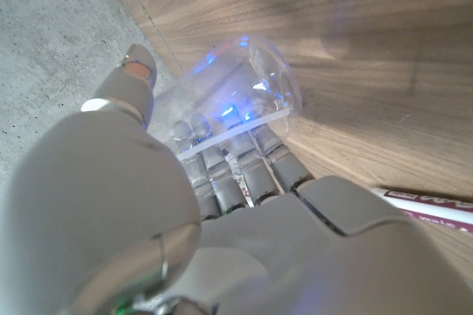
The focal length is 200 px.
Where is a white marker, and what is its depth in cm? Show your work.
Location: (447, 211)
Edges: (442, 224), (448, 198)
Span in pixels = √((448 − 442)² + (224 − 198)²) = 27 px
Actual span ≈ 1.7 cm
Distance = focal length × actual span ÷ span in pixels = 200 × 1.7 ÷ 27 = 12.6 cm
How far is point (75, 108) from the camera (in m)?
0.643
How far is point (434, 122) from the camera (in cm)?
11.2
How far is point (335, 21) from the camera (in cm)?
11.9
